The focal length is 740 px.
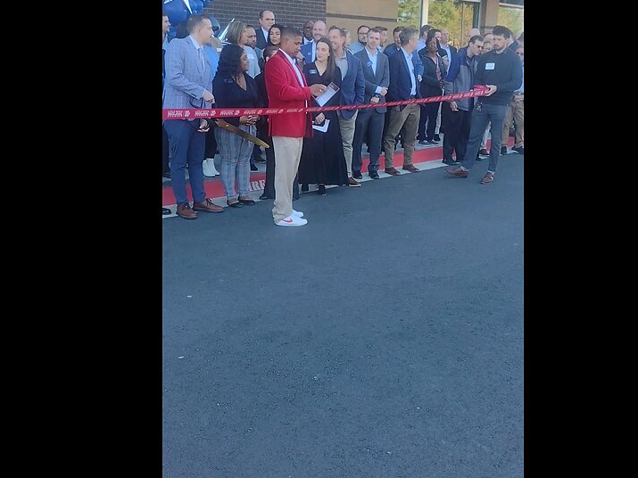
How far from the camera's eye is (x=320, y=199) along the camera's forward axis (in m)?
7.65

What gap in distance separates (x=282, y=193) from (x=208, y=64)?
1406 millimetres

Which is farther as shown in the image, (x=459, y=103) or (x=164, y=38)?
(x=459, y=103)

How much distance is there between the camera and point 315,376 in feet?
11.1

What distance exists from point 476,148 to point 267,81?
10.8ft

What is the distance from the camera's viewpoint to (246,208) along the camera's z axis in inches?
282

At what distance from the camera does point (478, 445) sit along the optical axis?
2.75 m

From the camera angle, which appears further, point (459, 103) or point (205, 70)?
point (459, 103)

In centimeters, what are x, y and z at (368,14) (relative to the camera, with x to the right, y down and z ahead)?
(87, -391, 1269)

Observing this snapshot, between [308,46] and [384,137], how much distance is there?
1.49m

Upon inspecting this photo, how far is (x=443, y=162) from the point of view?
10.2 metres

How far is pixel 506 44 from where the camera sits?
29.9 ft

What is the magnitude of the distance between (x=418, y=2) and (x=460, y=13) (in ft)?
4.42

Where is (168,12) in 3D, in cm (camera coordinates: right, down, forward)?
(-173, -260, 844)

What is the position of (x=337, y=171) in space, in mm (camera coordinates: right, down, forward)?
(204, -734, 7978)

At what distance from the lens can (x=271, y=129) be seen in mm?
6740

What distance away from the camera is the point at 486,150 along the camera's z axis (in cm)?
1160

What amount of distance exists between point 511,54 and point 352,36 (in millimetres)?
4368

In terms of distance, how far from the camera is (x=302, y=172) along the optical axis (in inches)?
305

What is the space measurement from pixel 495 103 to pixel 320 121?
2473mm
